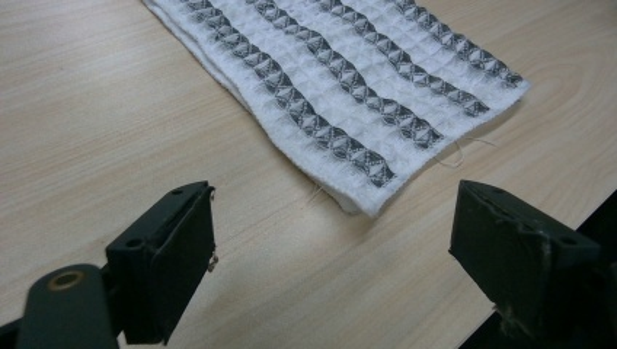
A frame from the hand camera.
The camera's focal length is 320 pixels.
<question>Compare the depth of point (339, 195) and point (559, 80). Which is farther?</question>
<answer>Of point (339, 195) and point (559, 80), the one sitting further away is point (559, 80).</answer>
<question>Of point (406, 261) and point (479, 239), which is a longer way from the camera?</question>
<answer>Of point (406, 261) and point (479, 239), the one with the larger depth is point (406, 261).</answer>
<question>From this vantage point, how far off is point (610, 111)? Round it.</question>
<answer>Point (610, 111) has a depth from the camera of 18 centimetres.</answer>
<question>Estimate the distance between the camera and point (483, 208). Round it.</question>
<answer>The distance between the camera and point (483, 208) comes out to 7 centimetres.</answer>
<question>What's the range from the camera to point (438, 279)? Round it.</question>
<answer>The depth of point (438, 279) is 12 centimetres.</answer>
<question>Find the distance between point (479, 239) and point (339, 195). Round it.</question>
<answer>The 3D distance between point (479, 239) and point (339, 195) comes to 6 centimetres.</answer>
